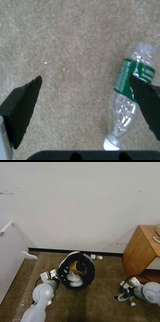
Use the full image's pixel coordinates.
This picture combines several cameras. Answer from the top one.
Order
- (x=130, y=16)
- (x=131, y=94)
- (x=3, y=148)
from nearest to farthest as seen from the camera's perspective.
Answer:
(x=3, y=148), (x=131, y=94), (x=130, y=16)

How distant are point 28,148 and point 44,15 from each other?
250mm

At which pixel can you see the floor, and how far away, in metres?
(70, 44), 0.259 metres

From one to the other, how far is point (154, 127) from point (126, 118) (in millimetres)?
131

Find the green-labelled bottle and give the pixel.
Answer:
[130, 89]

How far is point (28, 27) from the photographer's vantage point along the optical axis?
0.256 m

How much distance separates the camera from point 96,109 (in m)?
0.266

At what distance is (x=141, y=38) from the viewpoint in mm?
259

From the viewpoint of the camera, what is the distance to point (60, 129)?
0.268 metres

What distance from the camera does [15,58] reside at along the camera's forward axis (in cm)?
25.9

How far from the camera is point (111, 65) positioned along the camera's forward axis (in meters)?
0.262

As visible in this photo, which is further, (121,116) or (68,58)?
(68,58)

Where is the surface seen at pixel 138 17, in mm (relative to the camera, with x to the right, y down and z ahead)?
(136, -110, 257)

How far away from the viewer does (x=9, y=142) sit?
0.072 m

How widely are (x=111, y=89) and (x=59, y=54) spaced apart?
141 millimetres

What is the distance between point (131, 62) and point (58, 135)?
0.206 meters

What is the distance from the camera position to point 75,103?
26.5cm

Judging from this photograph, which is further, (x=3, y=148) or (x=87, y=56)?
(x=87, y=56)

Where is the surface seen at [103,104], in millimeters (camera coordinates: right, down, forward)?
(57, 44, 265)
